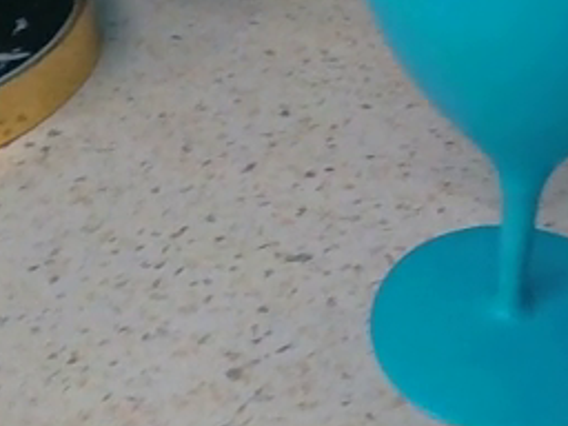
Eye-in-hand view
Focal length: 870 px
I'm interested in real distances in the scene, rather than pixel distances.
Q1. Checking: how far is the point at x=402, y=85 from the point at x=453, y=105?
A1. Around 16.3 centimetres.

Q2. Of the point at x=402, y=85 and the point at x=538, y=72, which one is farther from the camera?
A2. I'd go with the point at x=402, y=85.

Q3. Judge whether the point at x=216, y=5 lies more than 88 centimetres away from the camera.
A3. no

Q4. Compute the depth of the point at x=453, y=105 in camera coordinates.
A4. The point at x=453, y=105 sits about 15.8 centimetres away.

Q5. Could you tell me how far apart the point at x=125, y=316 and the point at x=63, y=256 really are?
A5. Best guess: 3.3 centimetres.

